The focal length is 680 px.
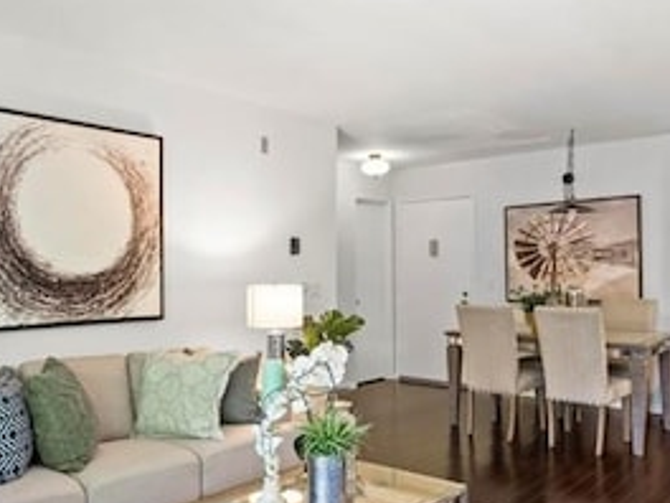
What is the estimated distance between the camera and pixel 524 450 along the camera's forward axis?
4623 millimetres

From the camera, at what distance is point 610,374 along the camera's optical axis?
501 centimetres

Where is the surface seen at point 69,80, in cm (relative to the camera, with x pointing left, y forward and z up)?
(138, 356, 88)

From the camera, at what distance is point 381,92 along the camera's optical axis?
434cm

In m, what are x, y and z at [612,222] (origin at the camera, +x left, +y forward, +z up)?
(-2.52, 6.20, 0.25)

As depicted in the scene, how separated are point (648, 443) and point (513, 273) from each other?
230 cm

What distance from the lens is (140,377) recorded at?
349 cm

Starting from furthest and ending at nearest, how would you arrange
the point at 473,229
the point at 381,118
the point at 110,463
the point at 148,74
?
the point at 473,229
the point at 381,118
the point at 148,74
the point at 110,463

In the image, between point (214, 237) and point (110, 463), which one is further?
point (214, 237)

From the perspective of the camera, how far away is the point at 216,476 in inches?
126

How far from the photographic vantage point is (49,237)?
342 cm

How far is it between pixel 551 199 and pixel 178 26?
442 centimetres

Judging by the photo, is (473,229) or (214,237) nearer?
(214,237)

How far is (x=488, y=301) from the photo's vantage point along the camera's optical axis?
693 cm

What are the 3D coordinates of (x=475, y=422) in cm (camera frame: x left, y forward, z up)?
(-114, 543, -140)

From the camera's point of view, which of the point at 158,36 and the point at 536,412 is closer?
the point at 158,36

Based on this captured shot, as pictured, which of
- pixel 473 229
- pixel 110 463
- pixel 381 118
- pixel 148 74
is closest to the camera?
pixel 110 463

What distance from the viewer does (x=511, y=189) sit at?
269 inches

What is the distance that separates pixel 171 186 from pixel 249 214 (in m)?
0.65

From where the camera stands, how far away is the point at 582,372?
177 inches

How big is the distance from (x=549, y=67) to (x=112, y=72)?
2.43 m

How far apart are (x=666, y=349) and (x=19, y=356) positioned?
14.8 feet

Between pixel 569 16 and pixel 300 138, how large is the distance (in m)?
2.26
